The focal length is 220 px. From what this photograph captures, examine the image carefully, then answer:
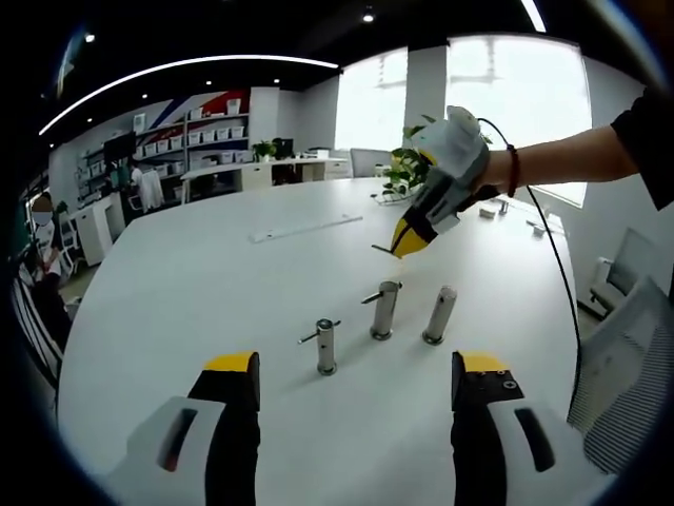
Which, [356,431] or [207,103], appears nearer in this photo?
[356,431]

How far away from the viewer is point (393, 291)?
204mm

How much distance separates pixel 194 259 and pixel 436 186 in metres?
0.43

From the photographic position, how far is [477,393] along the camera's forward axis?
2.53 inches

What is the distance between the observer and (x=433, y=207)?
0.27 meters

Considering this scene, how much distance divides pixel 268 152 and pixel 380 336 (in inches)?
133.35

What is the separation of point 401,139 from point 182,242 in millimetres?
3213

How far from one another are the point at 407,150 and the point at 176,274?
82.1cm

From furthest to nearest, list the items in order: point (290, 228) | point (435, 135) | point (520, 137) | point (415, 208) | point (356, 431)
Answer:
point (520, 137) → point (290, 228) → point (415, 208) → point (435, 135) → point (356, 431)

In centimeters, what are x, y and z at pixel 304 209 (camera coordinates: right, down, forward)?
(-13.7, -14.2, 65.2)

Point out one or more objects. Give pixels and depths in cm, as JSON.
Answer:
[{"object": "pins", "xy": [384, 310], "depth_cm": 21.4}]

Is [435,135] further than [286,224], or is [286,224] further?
[286,224]

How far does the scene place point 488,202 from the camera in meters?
1.06

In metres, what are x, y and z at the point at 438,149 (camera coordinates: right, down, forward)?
(0.089, -0.108, 0.195)

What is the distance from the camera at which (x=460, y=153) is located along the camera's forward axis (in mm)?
188

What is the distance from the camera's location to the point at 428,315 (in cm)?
26.8

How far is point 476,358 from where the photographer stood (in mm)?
88

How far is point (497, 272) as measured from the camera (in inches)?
14.67
